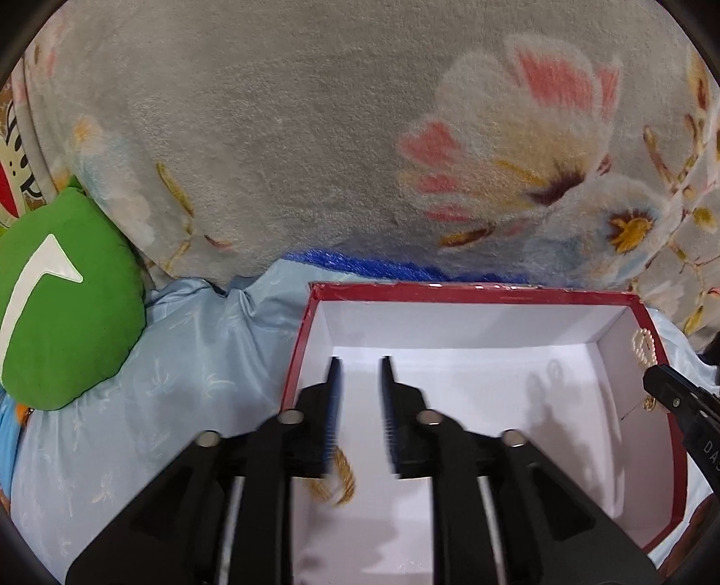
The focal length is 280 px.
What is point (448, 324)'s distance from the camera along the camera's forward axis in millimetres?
226

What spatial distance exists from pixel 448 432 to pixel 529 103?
20.0 centimetres

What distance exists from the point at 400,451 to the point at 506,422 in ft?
0.637

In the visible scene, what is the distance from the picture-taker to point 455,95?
5.55 inches

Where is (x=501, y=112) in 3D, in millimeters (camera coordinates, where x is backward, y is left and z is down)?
(-142, -97, -123)

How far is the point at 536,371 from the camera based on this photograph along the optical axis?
0.232m

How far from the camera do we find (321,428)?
0.256ft

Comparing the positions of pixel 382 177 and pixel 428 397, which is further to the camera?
pixel 428 397

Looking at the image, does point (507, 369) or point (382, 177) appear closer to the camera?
point (382, 177)

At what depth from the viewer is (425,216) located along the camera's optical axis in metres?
0.234

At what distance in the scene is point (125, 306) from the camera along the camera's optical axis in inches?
10.42

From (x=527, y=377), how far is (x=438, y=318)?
120 millimetres

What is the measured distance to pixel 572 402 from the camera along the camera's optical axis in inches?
7.98

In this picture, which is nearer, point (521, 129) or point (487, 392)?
point (521, 129)

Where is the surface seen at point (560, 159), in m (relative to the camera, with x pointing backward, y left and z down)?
(-0.157, -0.158, -0.104)

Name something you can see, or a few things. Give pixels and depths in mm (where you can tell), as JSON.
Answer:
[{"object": "gold bangle", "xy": [345, 478]}, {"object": "grey floral blanket", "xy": [314, 134], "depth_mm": 182}, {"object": "red box", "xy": [495, 290], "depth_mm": 194}, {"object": "green cushion", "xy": [59, 306]}, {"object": "pearls", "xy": [643, 344]}]

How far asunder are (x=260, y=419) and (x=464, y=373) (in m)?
0.192

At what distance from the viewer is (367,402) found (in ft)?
0.753
